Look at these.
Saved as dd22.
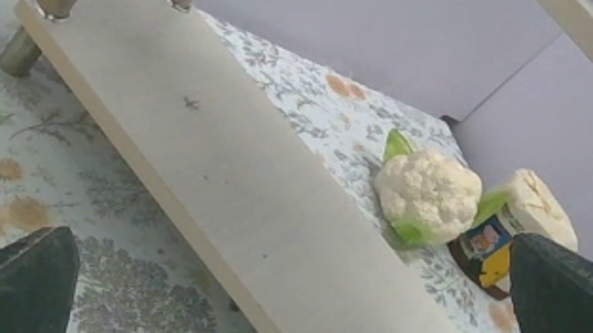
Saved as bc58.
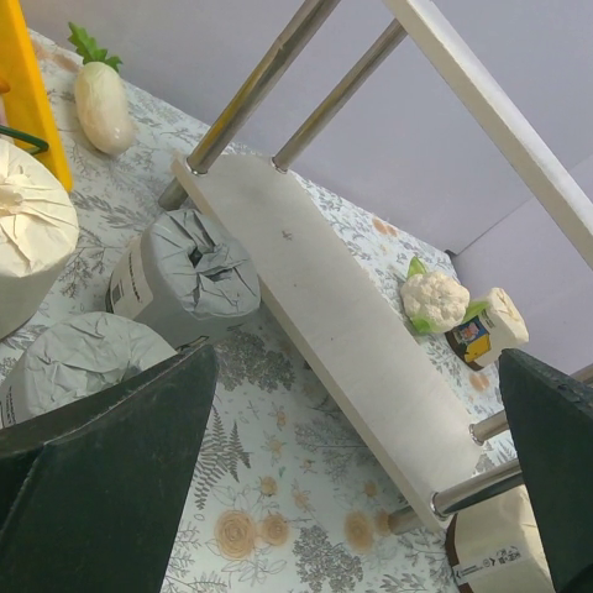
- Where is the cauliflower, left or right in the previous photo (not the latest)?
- Right
